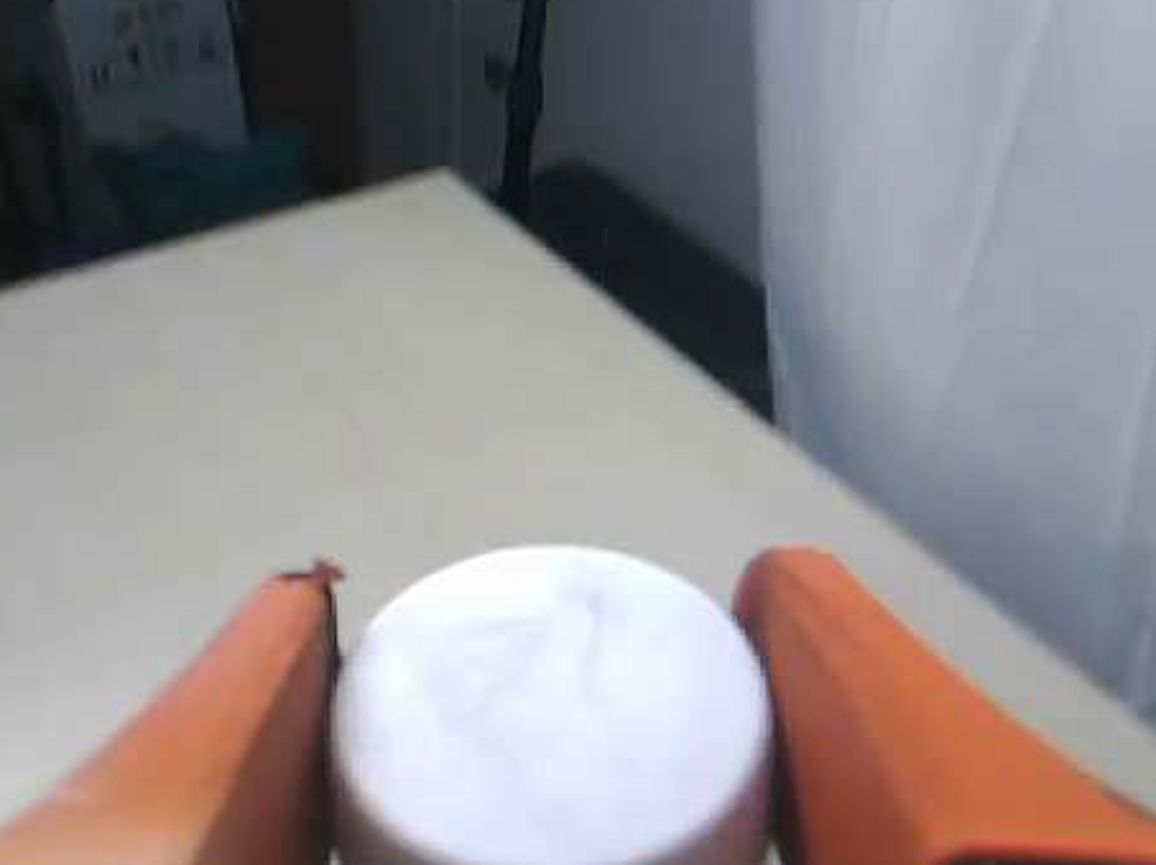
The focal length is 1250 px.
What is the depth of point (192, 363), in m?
0.759
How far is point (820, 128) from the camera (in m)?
0.739
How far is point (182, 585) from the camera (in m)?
0.620
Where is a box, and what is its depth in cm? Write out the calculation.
Location: (139, 14)
Opposite edges: (63, 40), (234, 0)
Apparent size = √((234 − 63)² + (40 − 0)²) = 176 px
Actual size ≈ 21.4 cm
Depth = focal length × actual size / apparent size = 1250 × 21.4 / 176 = 152.0 cm
